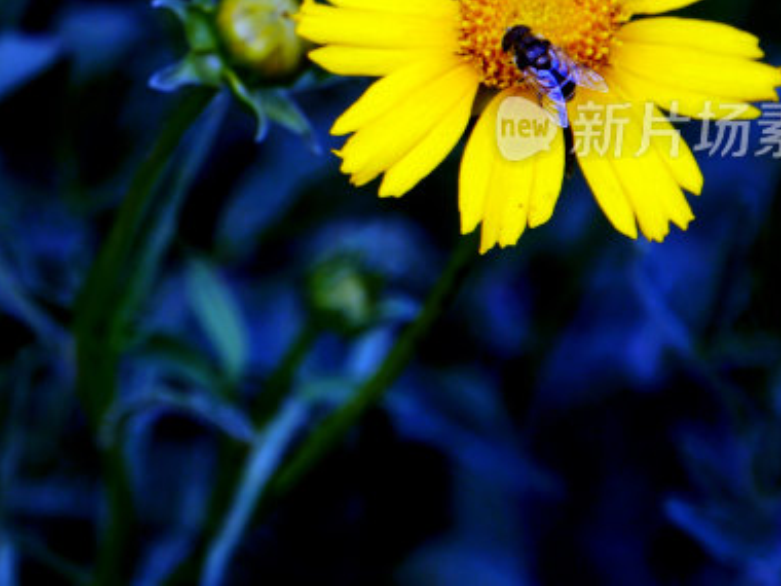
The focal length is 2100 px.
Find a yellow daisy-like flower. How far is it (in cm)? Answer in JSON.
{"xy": [555, 5], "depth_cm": 21.3}
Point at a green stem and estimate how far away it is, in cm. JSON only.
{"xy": [377, 377], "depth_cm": 22.1}
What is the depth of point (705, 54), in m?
0.21
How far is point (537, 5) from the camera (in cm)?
21.1
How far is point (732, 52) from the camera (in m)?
0.21
